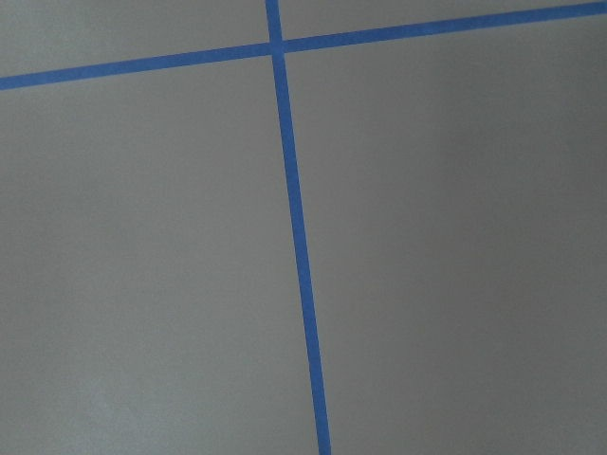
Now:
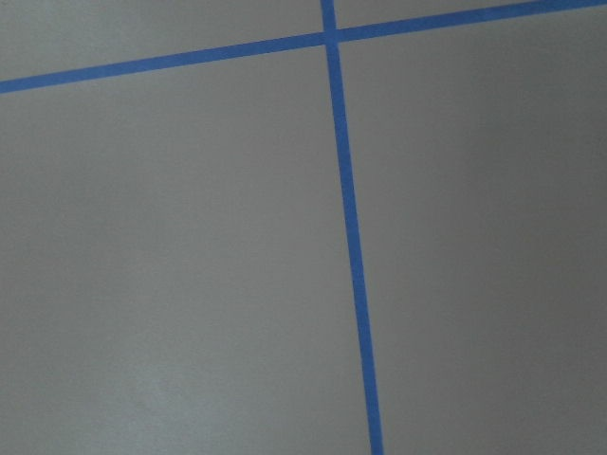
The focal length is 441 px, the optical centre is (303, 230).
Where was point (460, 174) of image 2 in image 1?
[402, 182]
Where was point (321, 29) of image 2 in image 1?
[268, 40]
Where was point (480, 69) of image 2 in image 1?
[419, 82]
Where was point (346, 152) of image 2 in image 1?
[292, 160]
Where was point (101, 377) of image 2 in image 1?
[43, 390]
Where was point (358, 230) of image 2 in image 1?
[304, 237]
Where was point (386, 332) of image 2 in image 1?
[333, 337]
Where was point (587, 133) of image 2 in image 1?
[519, 143]
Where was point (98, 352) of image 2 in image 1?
[40, 364]
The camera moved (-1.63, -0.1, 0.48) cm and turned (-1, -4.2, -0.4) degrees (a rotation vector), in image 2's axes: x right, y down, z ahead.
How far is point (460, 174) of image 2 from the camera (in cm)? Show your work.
In image 1: (402, 182)
Lens distortion: small
Without the rotation = (402, 182) rotated by (1, 4.2, 0.4) degrees = (437, 174)
Disparity in x = 437 − 460 = -23 px
Pixels from centre = 437 − 303 = 134 px
Depth = (focal length × move right − pixels from centre × move ahead) / disparity = (441 × (-1.63) − 134 × 0.48) / (-23) = (-718.83 − 64.32) / (-23) = -783.15 / (-23) = 34.0 cm
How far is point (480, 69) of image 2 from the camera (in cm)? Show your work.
In image 1: (419, 82)
Lens distortion: small
Without the rotation = (419, 82) rotated by (1, 4.2, 0.4) degrees = (456, 71)
Disparity in x = 456 − 480 = -24 px
Pixels from centre = 456 − 303 = 153 px
Depth = (focal length × move right − pixels from centre × move ahead) / disparity = (441 × (-1.63) − 153 × 0.48) / (-24) = (-718.83 − 73.44) / (-24) = -792.27 / (-24) = 33.0 cm
